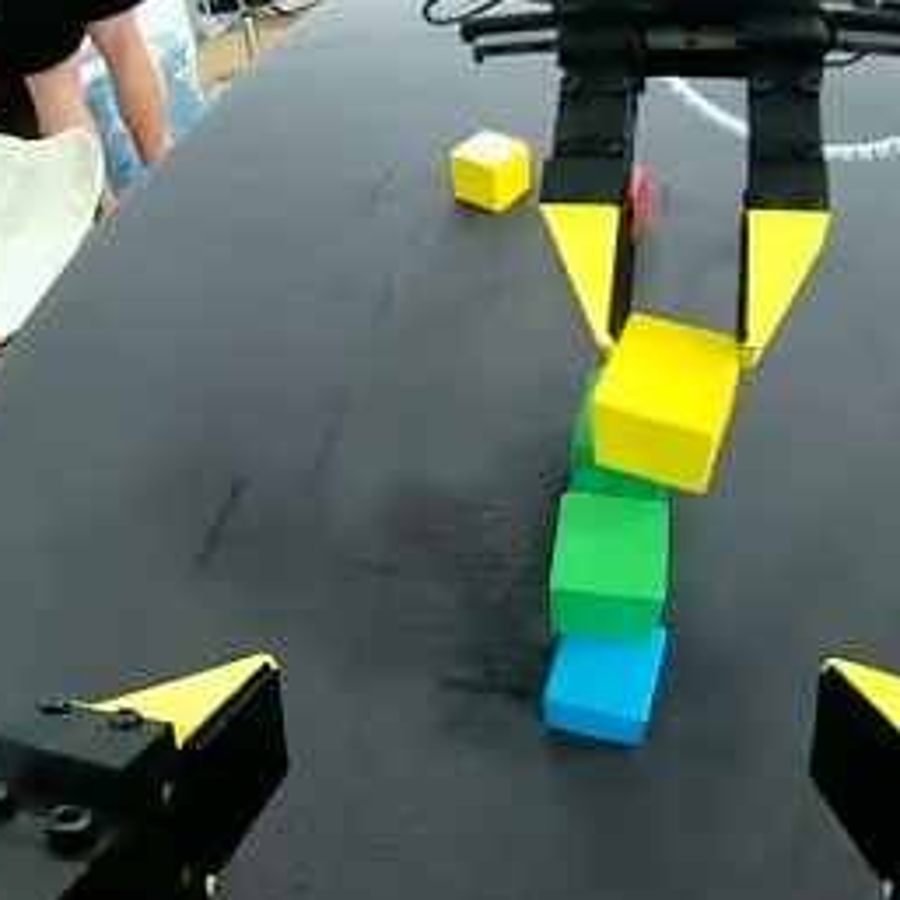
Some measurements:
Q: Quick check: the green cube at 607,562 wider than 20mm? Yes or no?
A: Yes
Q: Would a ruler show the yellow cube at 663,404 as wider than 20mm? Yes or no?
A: Yes
